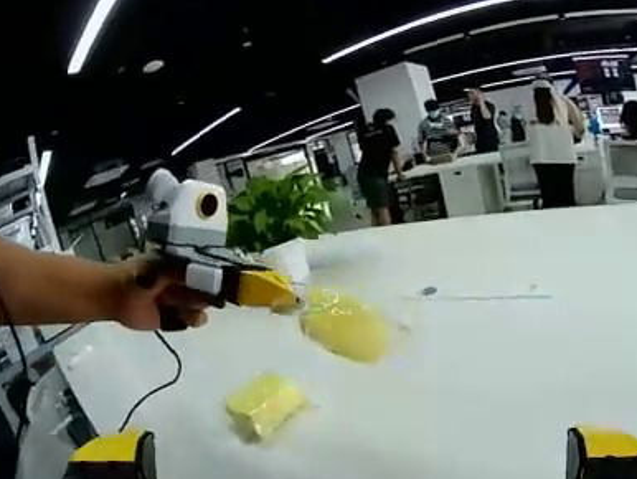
which farther the point at column 424, row 185 or the point at column 438, row 237:
the point at column 424, row 185
range to the point at column 426, row 43:
4.70 meters
closer to camera (the point at column 482, row 344 vs the point at column 542, row 43):
the point at column 482, row 344
